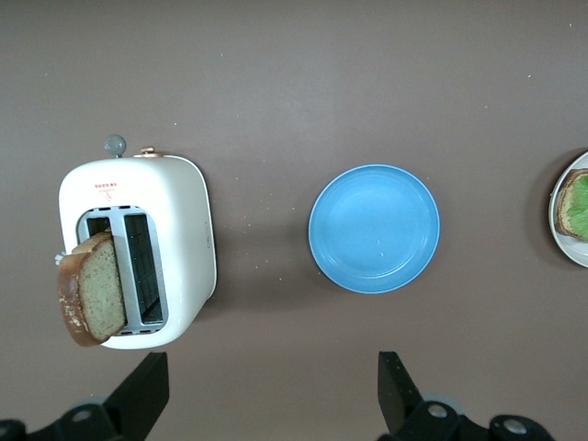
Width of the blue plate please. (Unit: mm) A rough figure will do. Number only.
198
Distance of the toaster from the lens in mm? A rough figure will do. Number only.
386
